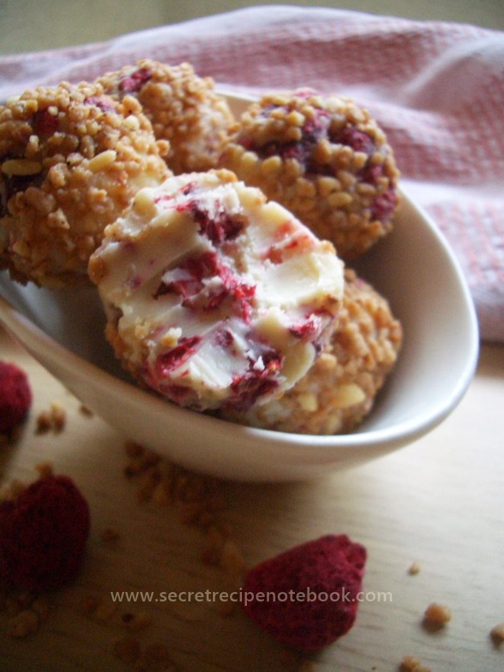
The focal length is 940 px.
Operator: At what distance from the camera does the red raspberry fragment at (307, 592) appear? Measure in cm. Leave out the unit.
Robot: 13.1
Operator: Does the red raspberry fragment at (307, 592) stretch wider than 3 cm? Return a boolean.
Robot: False
